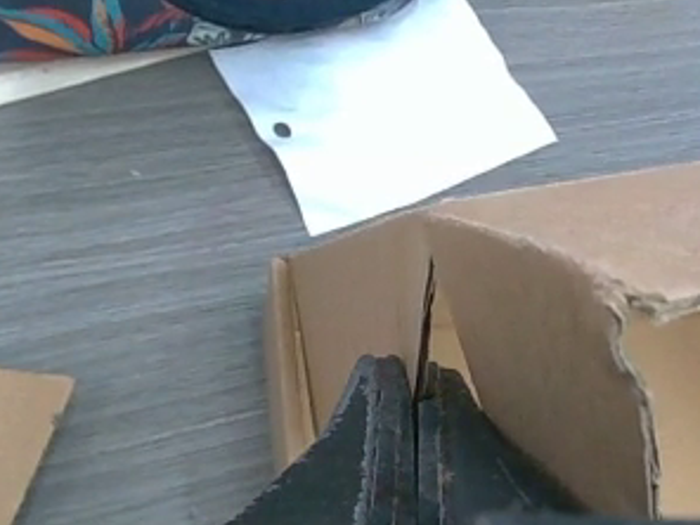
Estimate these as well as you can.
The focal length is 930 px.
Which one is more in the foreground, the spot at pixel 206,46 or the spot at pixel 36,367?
The spot at pixel 36,367
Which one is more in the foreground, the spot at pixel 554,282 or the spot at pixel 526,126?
The spot at pixel 554,282
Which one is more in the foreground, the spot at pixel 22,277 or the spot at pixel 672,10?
The spot at pixel 22,277
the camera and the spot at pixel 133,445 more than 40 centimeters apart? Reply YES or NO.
NO
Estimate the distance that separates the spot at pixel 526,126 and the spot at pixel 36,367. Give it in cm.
22.4 centimeters
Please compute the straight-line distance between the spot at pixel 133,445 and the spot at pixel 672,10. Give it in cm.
33.6 centimeters
